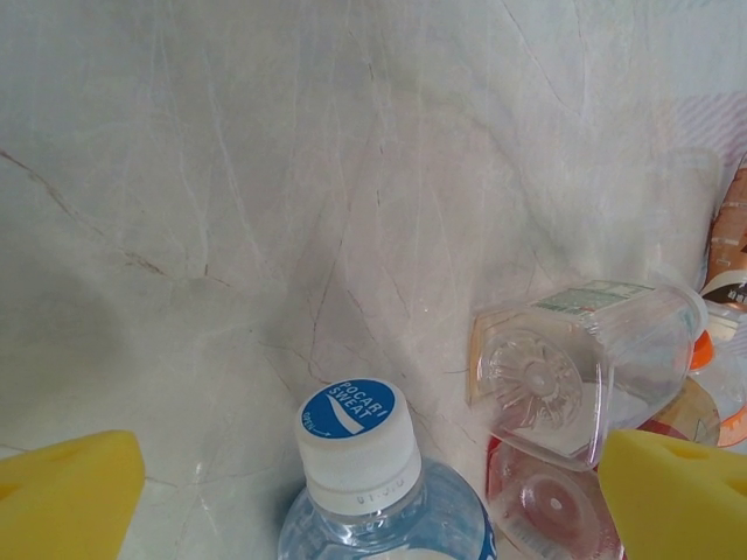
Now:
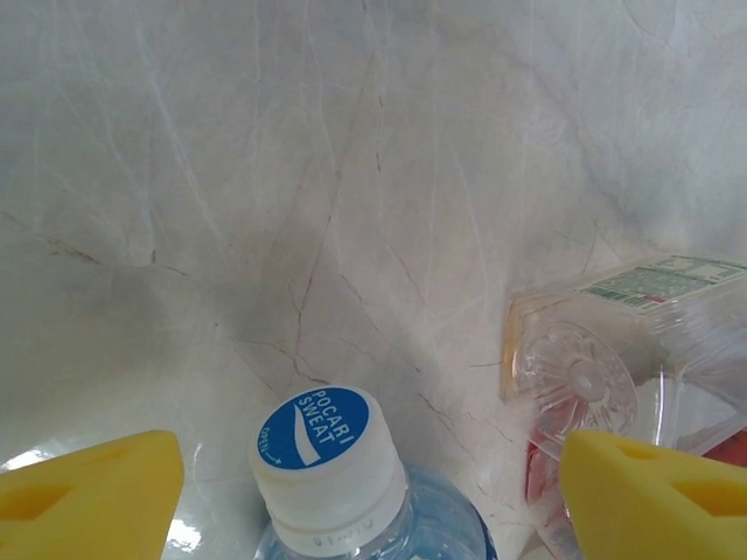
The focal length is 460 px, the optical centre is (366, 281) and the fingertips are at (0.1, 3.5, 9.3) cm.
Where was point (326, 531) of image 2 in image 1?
[367, 490]
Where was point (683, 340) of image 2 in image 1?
[611, 340]
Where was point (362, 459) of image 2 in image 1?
[394, 429]
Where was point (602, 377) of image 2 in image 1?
[553, 374]
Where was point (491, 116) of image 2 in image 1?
[460, 164]
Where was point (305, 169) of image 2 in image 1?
[324, 201]
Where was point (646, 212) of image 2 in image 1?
[570, 245]
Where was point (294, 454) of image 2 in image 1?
[340, 427]
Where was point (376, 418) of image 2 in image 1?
[400, 399]
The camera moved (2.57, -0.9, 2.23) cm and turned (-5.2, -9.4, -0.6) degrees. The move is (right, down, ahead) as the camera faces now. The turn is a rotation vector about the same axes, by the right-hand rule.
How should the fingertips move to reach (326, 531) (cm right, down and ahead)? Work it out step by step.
Same point in image 1: (367, 490)
Lens distortion: small
With the camera's turn undone = (367, 490) rotated by (5.2, 9.4, 0.6) degrees = (440, 444)
Disparity in x = 440 - 326 = 114 px
Pixels from centre = 440 - 366 = 74 px
Depth = (focal length * move right - pixels from centre * move ahead) / disparity = (460 * 2.57 - 74 * 2.23) / 114 = (1182.2 - 165.02) / 114 = 1017.18 / 114 = 8.9 cm
Right of the camera = (x - centre x) * depth / focal length = (326 - 366) * 8.9 / 460 = -0.8 cm
Down from the camera = (y - centre y) * depth / focal length = (531 - 281) * 8.9 / 460 = 4.8 cm
From the fingertips = (right, down, depth) - fingertips = (-0.8, 4.8, 8.9) - (0.1, 3.5, 9.3) = (-0.9, 1.3, -0.4) cm
Would closing now pinch that exact spot? maybe
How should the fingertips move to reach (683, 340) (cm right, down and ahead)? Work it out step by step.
Same point in image 1: (611, 340)
Lens distortion: small
With the camera's turn undone = (611, 340) rotated by (5.2, 9.4, 0.6) degrees = (715, 305)
Disparity in y = 305 - 340 = -35 px
Pixels from centre = 305 - 281 = 24 px
Depth = (focal length * move down - pixels from centre * move ahead) / disparity = (460 * (-0.9) - 24 * 2.23) / (-35) = (-414 - 53.52) / (-35) = -467.52 / (-35) = 13.4 cm
Right of the camera = (x - centre x) * depth / focal length = (683 - 366) * 13.4 / 460 = 9.2 cm
Down from the camera = (y - centre y) * depth / focal length = (340 - 281) * 13.4 / 460 = 1.7 cm
From the fingertips = (right, down, depth) - fingertips = (9.2, 1.7, 13.4) - (0.1, 3.5, 9.3) = (9.1, -1.8, 4.1) cm
Would closing now pinch that exact spot? no
